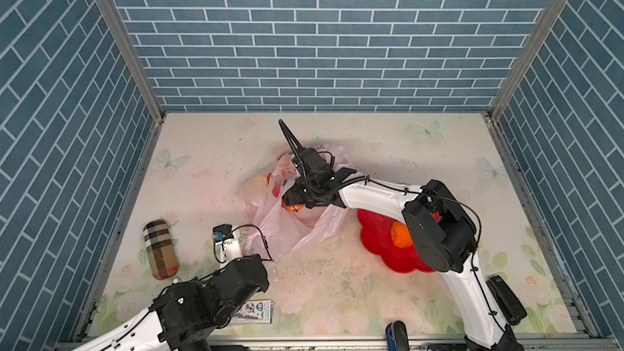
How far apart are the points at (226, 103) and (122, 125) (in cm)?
34.0
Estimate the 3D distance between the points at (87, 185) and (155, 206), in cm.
18.8
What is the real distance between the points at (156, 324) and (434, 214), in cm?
48.2
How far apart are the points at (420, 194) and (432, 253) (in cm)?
9.6
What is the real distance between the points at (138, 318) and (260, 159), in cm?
64.1
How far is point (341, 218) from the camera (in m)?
0.837
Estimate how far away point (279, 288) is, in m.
0.860
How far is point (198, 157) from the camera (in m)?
1.117
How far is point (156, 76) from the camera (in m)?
1.147
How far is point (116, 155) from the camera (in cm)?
101.3
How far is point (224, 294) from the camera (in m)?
0.563
